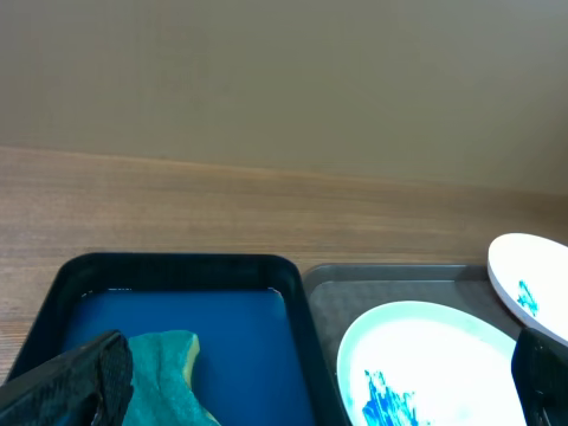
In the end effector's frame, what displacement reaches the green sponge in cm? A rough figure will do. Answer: 9 cm to the left, 13 cm down and 8 cm forward, gripper frame.
